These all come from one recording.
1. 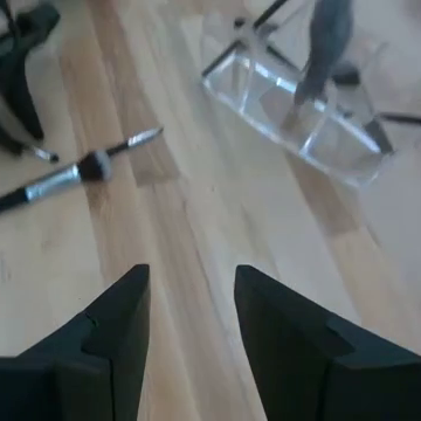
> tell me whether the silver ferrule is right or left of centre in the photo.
left
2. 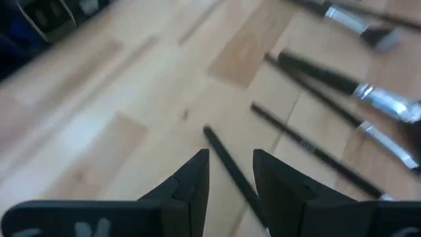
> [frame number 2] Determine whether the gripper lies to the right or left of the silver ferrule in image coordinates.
left
